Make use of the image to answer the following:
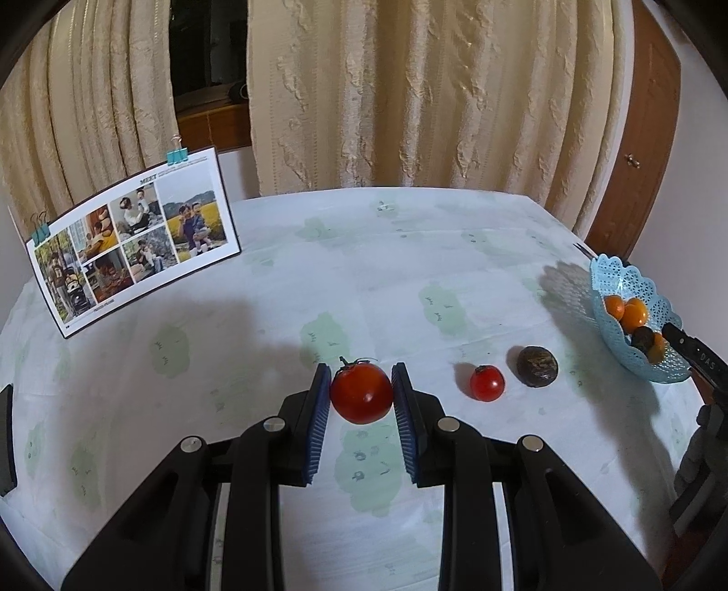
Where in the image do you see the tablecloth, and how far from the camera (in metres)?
[410, 282], 0.304 metres

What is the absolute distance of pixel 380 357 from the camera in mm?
234

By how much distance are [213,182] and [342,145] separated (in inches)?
12.85

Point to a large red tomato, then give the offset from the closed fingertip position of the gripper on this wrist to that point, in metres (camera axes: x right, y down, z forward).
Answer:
(361, 393), offset (0.000, 0.005, -0.015)

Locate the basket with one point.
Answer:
[612,337]

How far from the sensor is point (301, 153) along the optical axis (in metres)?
0.574

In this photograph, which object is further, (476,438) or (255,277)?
(255,277)

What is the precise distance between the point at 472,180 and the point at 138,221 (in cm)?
86.3

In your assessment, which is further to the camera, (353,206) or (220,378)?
(353,206)

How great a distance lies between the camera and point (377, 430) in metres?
0.188

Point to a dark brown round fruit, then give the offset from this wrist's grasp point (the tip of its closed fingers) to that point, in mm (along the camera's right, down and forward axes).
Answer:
(537,366), offset (153, 23, 73)

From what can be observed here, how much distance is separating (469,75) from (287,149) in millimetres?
463

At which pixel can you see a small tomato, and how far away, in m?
(487, 383), 0.194 m

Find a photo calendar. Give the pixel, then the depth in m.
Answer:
(132, 246), 0.245 m

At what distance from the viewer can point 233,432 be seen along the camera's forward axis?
17.8 cm

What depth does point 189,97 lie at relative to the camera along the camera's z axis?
495mm

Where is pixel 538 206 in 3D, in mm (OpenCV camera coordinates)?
(396, -210, 509)

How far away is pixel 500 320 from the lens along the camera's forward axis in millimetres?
268

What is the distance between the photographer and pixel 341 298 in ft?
0.931

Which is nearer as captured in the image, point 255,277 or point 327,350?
point 327,350

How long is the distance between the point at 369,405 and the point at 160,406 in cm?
19.3

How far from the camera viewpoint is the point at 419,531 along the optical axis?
0.437 ft

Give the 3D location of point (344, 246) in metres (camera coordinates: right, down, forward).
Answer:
(-0.020, -0.068, 0.348)
